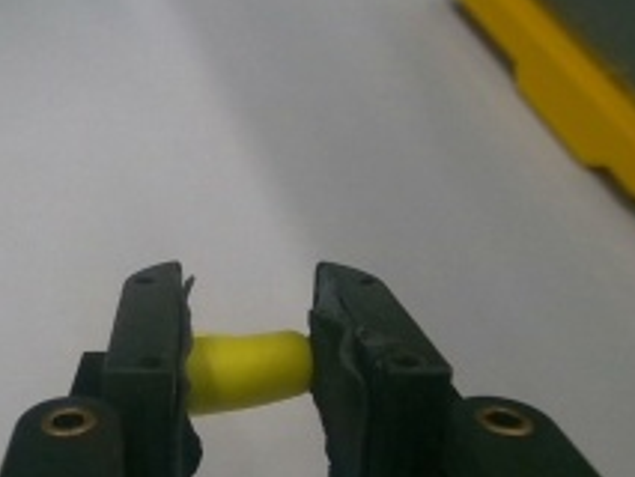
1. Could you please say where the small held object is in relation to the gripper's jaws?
Between the two jaws.
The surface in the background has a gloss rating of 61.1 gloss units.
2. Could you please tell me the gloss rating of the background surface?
The background surface has a gloss rating of 61.1 gloss units.
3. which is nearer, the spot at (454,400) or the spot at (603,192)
The spot at (454,400).
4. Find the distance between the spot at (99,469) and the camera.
About 2.3 inches.
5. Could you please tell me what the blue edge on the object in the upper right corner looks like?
That edge is yellow, not blue.
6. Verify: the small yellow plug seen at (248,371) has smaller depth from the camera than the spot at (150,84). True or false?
True.
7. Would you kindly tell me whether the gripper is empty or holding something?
The gripper is holding something.
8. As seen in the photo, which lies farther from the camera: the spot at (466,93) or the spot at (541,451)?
The spot at (466,93).
